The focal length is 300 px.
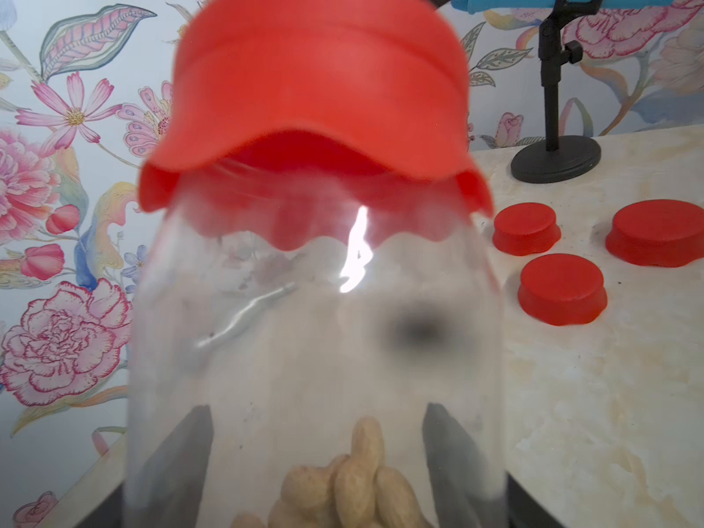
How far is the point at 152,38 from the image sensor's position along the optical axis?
1.243 ft

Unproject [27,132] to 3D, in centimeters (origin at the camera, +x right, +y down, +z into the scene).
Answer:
(-37.6, -14.2, 29.9)

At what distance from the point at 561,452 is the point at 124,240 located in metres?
0.523

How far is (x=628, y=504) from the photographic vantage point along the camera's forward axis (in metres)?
0.216

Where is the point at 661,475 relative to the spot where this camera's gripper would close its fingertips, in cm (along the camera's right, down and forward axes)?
(21.2, 8.2, 12.6)

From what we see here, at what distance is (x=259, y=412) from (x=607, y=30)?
0.698 meters

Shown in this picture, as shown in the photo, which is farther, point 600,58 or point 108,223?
point 600,58

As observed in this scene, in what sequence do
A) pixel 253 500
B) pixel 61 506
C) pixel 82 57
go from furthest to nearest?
pixel 61 506 → pixel 82 57 → pixel 253 500

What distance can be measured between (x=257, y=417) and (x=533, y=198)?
0.470 m

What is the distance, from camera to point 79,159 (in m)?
0.336

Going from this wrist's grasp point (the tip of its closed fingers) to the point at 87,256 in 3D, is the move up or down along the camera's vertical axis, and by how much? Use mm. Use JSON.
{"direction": "up", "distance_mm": 58}

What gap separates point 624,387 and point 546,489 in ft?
0.336

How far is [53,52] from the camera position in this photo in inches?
12.09

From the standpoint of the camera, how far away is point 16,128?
293 mm

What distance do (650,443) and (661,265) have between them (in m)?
0.177

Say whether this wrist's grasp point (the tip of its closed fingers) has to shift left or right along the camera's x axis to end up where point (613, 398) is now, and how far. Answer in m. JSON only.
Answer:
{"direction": "right", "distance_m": 0.215}

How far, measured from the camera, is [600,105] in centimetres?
55.8

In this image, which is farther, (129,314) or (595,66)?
(595,66)

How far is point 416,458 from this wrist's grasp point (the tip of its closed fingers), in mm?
194

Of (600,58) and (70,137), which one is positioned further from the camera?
(600,58)

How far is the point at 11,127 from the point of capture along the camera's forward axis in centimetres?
29.0

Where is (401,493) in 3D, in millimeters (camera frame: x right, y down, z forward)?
(10, 45, 64)

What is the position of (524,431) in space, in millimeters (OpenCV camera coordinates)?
(139, 128, 263)

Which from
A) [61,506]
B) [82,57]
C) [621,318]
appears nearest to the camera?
[621,318]

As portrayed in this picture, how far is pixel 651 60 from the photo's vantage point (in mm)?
496

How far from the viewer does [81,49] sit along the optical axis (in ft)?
1.066

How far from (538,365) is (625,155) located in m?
0.362
